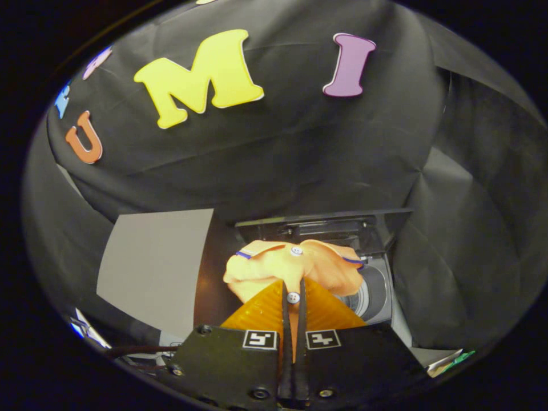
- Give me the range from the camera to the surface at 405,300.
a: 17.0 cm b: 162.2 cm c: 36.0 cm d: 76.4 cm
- d
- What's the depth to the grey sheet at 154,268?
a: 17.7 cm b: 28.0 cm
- b
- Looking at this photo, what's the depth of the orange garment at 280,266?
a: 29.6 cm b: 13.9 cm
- b
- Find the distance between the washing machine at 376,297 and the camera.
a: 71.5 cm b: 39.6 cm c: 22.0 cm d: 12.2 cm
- b
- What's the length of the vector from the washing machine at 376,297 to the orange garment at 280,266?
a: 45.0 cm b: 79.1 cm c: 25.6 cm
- a
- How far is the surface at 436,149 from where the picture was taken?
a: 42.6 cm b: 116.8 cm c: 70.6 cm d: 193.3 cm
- a
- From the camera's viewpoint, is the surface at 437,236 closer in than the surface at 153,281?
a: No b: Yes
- a
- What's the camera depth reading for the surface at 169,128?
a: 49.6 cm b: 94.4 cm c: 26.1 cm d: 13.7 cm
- a
